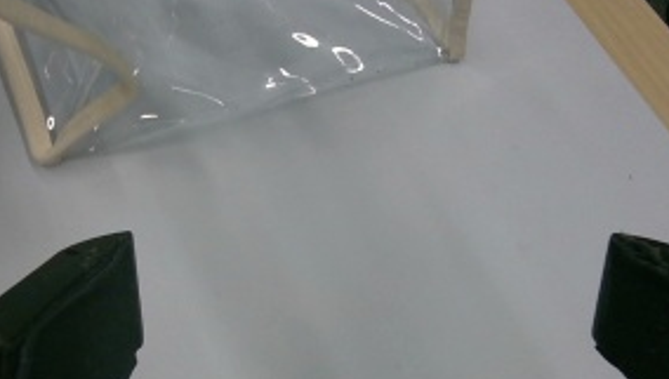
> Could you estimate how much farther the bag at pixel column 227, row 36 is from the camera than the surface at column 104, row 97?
~7.8 centimetres
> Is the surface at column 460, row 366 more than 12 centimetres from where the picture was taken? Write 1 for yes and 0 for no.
1
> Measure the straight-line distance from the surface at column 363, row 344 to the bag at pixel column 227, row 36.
~19.2 centimetres
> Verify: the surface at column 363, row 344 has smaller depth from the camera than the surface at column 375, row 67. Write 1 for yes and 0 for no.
1
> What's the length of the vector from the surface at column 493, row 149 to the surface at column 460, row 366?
~12.8 centimetres
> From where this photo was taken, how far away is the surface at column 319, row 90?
~29.8 centimetres
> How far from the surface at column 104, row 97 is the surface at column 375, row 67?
~15.7 centimetres
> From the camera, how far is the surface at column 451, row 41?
~31.3 centimetres
